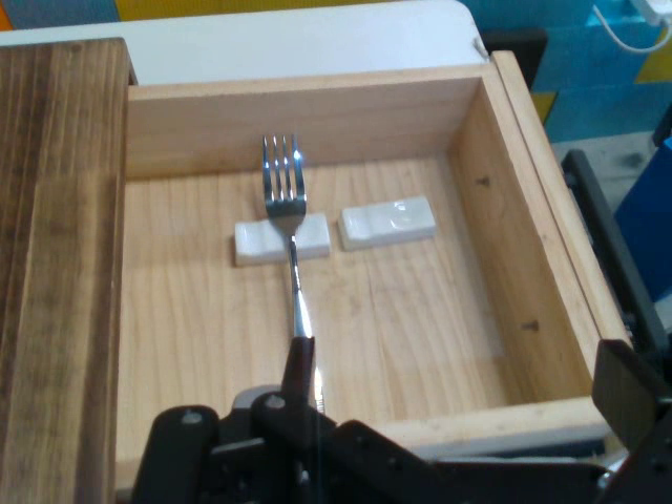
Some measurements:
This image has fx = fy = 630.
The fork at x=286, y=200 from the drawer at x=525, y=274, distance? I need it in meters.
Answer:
0.191 meters
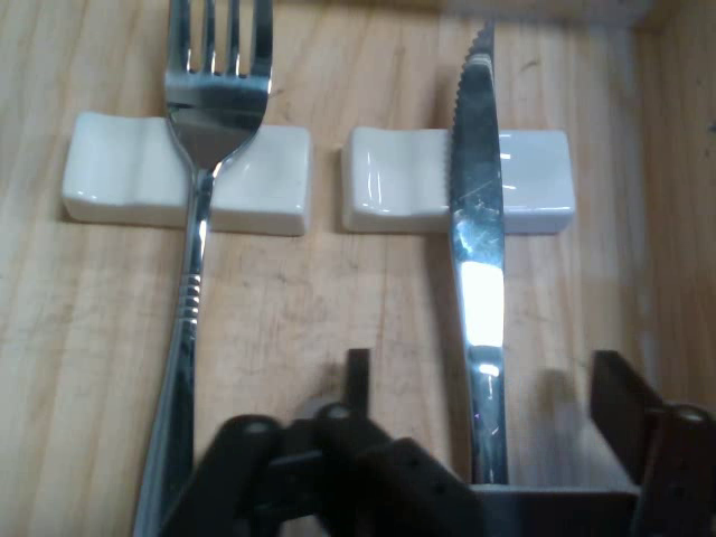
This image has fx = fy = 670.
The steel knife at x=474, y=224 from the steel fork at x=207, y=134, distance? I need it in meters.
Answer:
0.089 meters
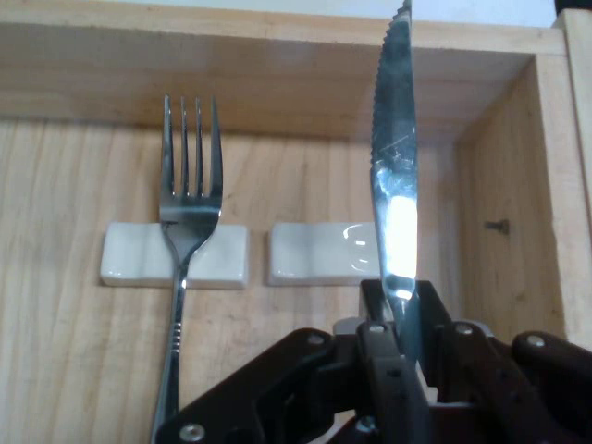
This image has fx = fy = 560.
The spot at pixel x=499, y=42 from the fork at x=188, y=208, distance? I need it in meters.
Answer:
0.172 meters
